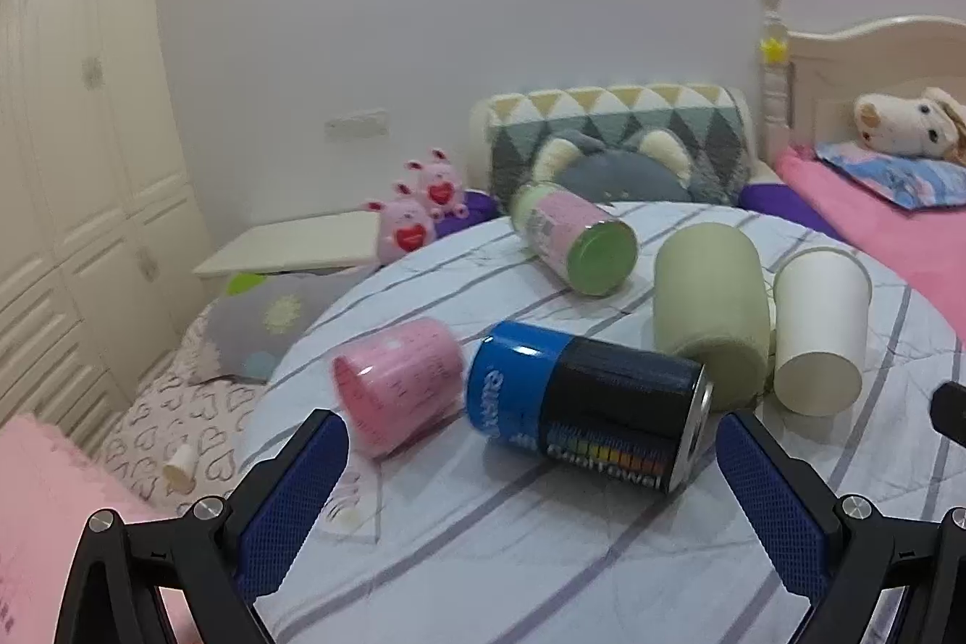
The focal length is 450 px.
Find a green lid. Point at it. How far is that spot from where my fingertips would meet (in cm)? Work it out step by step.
Where the fingertips would meet: pixel (528, 400), depth: about 13.1 cm
Green lid: pixel (605, 253), depth: about 33.7 cm
Forward = object depth - fingertip depth = 33.7 - 13.1 = 20.6 cm
Right of the fingertips: about 5.8 cm
Down from the fingertips: about -5.7 cm
Straight-line distance = sqrt(forward^2 + right^2 + down^2) = sqrt(20.6^2 + 5.8^2 + (-5.7)^2) = 22.1 cm
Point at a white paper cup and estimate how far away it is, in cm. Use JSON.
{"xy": [822, 286], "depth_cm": 21.7}
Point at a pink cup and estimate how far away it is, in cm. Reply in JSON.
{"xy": [395, 377], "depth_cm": 21.5}
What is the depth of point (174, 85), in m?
1.288
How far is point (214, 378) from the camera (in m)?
0.984
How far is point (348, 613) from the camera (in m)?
0.143
